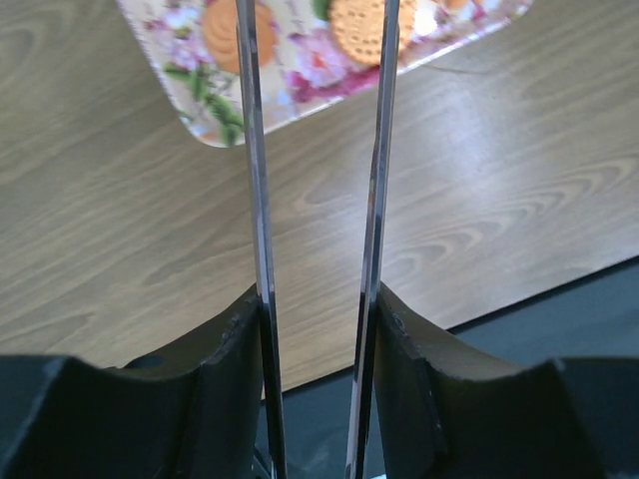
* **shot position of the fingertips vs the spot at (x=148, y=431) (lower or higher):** higher
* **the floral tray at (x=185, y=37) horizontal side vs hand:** left
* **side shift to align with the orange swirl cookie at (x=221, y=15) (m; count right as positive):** -0.054
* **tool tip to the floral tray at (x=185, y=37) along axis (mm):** 153
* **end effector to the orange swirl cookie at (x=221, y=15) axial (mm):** 151
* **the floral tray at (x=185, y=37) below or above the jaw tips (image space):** above
